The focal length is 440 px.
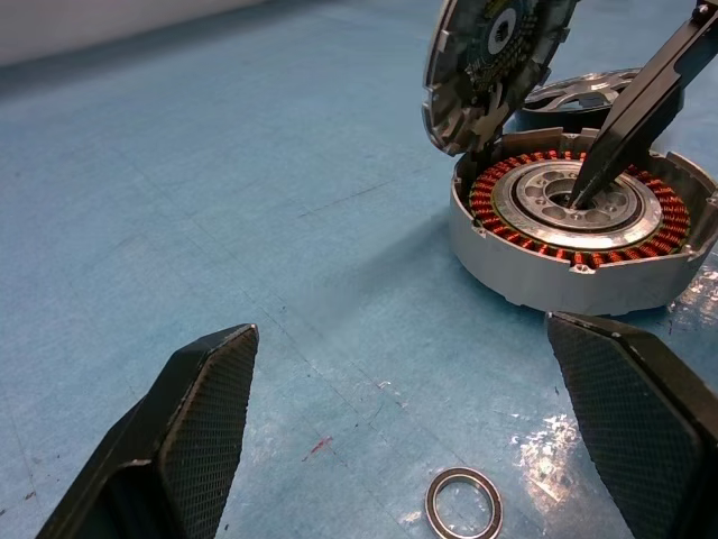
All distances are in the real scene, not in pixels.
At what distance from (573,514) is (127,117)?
1.241ft

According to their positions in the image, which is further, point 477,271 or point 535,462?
point 477,271

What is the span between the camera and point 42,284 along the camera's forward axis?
0.20 metres

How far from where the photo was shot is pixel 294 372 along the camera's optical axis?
155 millimetres

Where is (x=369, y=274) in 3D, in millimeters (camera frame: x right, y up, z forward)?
(4, 1, 188)

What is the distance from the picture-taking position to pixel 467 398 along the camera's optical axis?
0.468ft

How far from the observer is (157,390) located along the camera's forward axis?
0.07 meters

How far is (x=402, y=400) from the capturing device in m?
0.14

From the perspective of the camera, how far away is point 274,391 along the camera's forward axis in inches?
5.90

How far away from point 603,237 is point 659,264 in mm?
22

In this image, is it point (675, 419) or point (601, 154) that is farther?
point (601, 154)

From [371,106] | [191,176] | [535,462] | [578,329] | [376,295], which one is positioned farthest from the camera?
[371,106]

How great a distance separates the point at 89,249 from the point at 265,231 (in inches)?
3.44

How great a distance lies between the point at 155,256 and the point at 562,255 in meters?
0.17

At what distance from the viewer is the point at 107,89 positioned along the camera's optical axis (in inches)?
15.49

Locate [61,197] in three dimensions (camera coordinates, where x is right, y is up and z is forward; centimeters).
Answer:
(-17.4, 4.6, 25.5)

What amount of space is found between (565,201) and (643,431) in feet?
0.39

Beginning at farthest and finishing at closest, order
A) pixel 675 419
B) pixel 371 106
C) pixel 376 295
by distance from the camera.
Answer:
1. pixel 371 106
2. pixel 376 295
3. pixel 675 419

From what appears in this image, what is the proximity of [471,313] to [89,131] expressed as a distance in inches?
12.44

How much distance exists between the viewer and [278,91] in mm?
358

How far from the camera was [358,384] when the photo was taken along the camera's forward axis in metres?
0.15

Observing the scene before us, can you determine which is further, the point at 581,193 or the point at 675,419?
the point at 581,193

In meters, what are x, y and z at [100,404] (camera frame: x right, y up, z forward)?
(-0.089, -0.044, 0.150)
